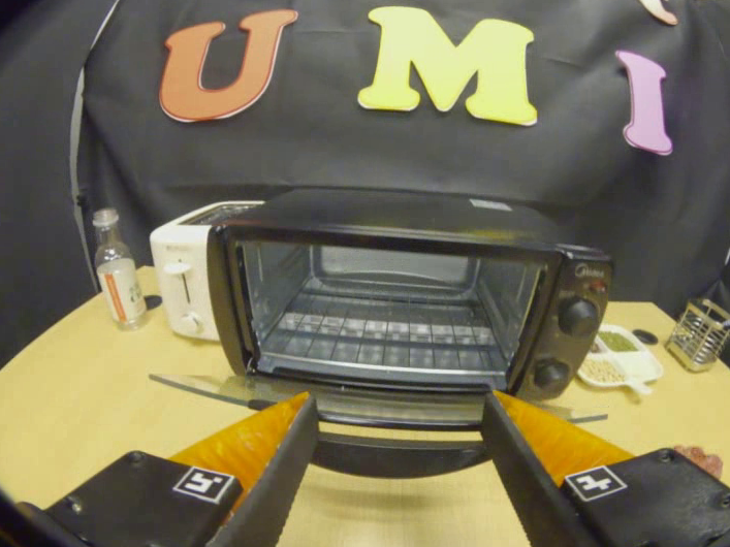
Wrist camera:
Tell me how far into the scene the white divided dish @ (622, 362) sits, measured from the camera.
32.9 cm.

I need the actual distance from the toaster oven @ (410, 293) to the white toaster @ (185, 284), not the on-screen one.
29.8 cm.

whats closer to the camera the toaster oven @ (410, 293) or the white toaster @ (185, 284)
The white toaster.

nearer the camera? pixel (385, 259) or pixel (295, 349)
Pixel (295, 349).

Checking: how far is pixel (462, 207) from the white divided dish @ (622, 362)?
32.3 cm.

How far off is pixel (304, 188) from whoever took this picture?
61.7 cm.

